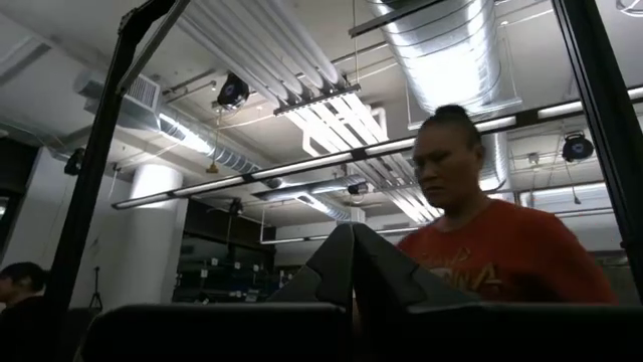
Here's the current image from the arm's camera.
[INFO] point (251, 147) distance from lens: 146.0 in
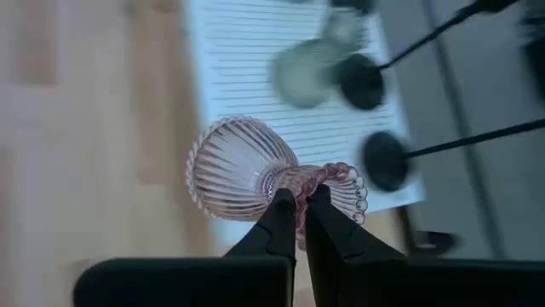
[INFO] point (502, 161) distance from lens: 70.9 in
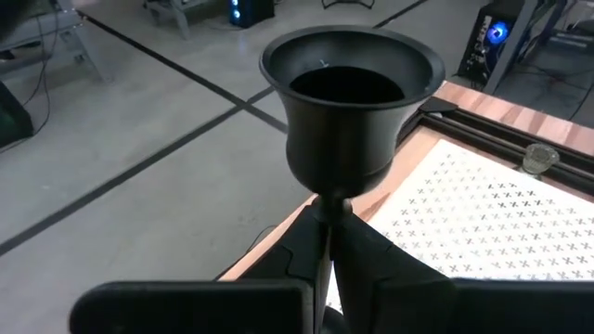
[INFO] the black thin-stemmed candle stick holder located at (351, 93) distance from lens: 3.6 in
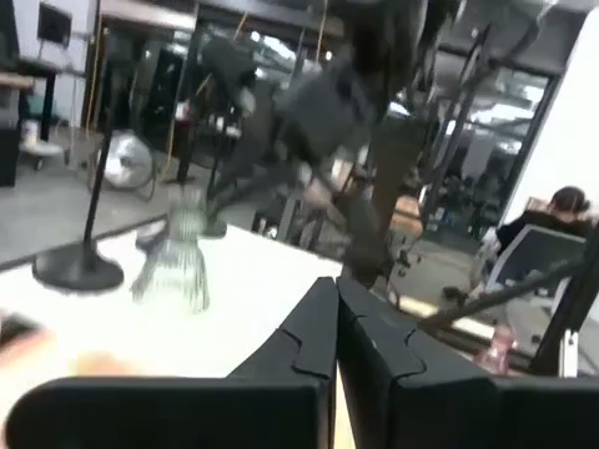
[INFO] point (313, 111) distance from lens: 10.9 in
